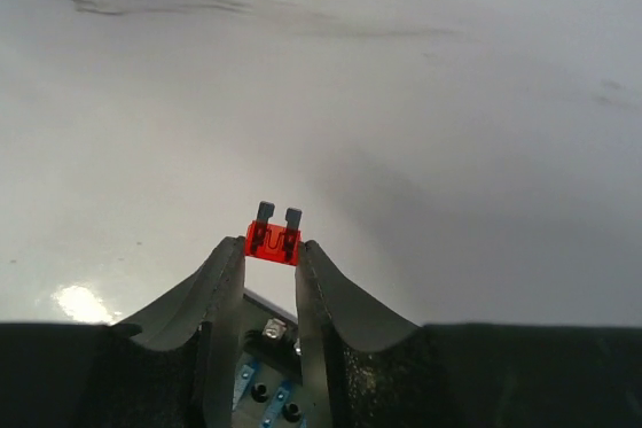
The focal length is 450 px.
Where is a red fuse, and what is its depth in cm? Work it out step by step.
Pixel: (271, 242)
Opposite edges: (248, 227), (300, 239)
Apparent size = √((300 - 248)² + (239 - 227)²) = 53 px
True size ≈ 1.7 cm
Depth = focal length · true size / apparent size = 450 · 1.7 / 53 = 14.4 cm
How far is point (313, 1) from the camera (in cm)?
22.1
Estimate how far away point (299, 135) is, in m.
0.215
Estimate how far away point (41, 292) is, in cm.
23.0
